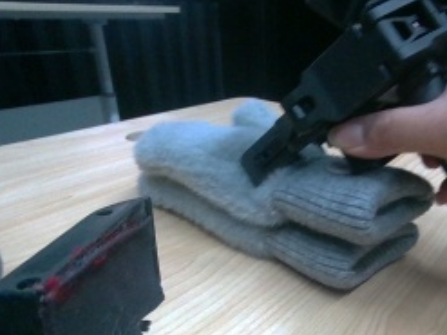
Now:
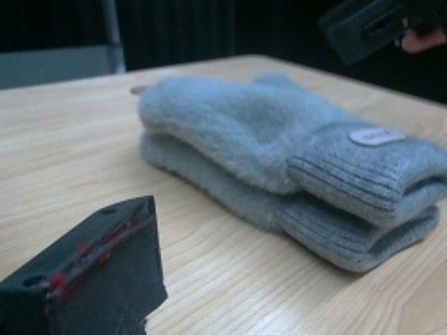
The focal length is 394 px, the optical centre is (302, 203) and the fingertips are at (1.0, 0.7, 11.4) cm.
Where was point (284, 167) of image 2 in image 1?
[269, 200]
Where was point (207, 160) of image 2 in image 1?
[200, 197]
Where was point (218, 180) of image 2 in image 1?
[211, 215]
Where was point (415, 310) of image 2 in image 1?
[399, 320]
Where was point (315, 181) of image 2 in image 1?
[298, 210]
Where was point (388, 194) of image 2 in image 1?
[361, 214]
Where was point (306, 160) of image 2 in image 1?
[288, 192]
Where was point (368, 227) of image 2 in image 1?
[350, 246]
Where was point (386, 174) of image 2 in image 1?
[358, 197]
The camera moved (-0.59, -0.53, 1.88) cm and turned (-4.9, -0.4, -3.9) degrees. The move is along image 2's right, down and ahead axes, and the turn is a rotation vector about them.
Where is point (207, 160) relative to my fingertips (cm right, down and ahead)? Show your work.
In image 1: (200, 197)
Lens distortion: small
With the camera's turn undone = (200, 197) rotated by (4.9, 0.4, 3.9) degrees = (204, 156)
Parallax in y = 156 - 160 = -4 px, too small to triangulate
Estimated depth ≈ 26.1 cm
Right of the camera = (x - centre x) * depth / focal length = (207 - 302) * 26.1 / 394 = -6.3 cm
Down from the camera = (y - centre y) * depth / focal length = (160 - 203) * 26.1 / 394 = -2.8 cm
From the fingertips = (right, down, depth) - fingertips = (-6.3, -2.8, 26.1) - (1.0, 0.7, 11.4) = (-7.3, -3.5, 14.7) cm
Is that point where the fingertips would close? no
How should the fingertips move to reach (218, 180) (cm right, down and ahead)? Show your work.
In image 1: (211, 215)
Lens distortion: small
With the camera's turn undone = (211, 215) rotated by (4.9, 0.4, 3.9) degrees = (214, 175)
Parallax in y = 175 - 180 = -5 px, too small to triangulate
Estimated depth ≈ 25.4 cm
Right of the camera = (x - centre x) * depth / focal length = (218 - 302) * 25.4 / 394 = -5.4 cm
Down from the camera = (y - centre y) * depth / focal length = (180 - 203) * 25.4 / 394 = -1.5 cm
From the fingertips = (right, down, depth) - fingertips = (-5.4, -1.5, 25.4) - (1.0, 0.7, 11.4) = (-6.4, -2.2, 14.0) cm
Is that point where the fingertips would close? no
